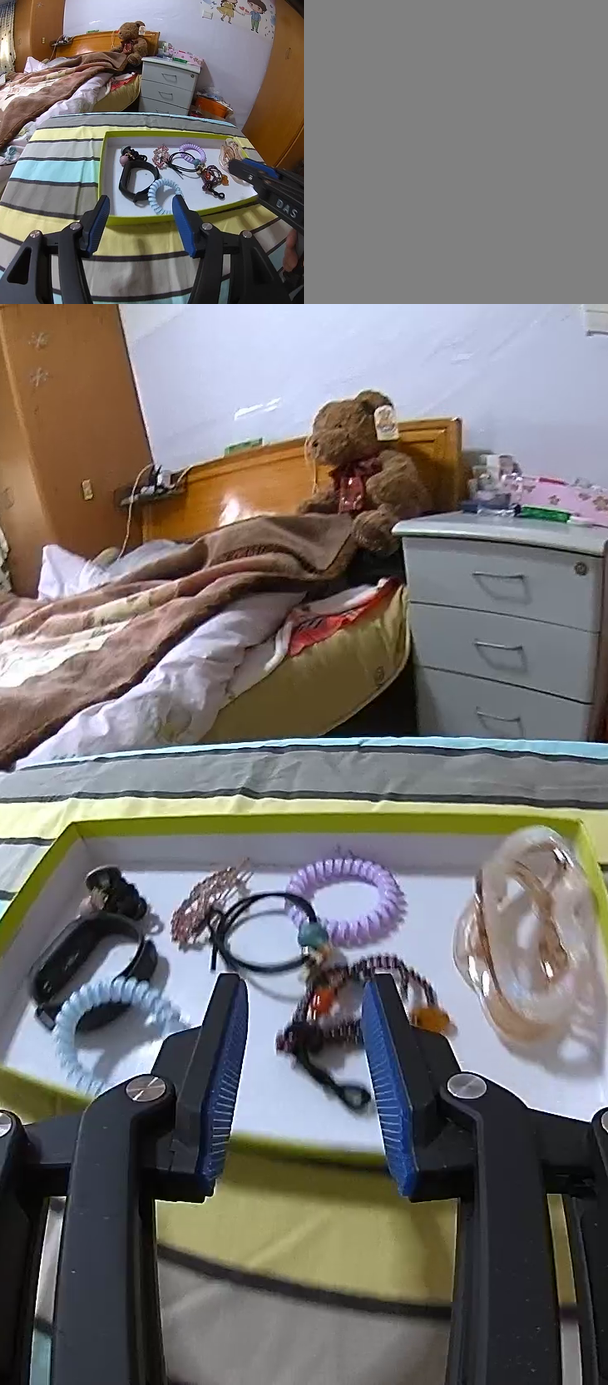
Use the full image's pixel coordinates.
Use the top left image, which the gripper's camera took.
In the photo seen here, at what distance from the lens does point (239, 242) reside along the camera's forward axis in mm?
60

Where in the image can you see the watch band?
(137, 181)

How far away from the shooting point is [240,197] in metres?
0.213

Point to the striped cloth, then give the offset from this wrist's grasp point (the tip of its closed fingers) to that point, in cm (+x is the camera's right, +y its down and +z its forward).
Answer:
[53,168], offset (-15.3, -1.7, 7.0)

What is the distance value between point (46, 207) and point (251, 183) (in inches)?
10.04

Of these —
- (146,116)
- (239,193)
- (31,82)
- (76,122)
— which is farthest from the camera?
(31,82)

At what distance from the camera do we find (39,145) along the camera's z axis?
230mm

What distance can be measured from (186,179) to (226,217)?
0.091 meters

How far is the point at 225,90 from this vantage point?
118.8 centimetres

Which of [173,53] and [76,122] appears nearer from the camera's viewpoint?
[76,122]

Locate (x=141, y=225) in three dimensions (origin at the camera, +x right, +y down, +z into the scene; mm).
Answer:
(-12, 91, 162)

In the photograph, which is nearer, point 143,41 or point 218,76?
point 143,41

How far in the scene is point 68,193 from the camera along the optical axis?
17.3 centimetres

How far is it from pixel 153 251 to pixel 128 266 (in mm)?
34

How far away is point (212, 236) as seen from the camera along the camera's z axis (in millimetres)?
66

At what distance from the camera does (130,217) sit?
136 millimetres

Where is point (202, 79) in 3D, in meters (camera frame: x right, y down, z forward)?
(0.490, -0.694, 1.201)

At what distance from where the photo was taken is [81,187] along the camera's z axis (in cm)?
18.4

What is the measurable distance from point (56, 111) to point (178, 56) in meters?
1.051
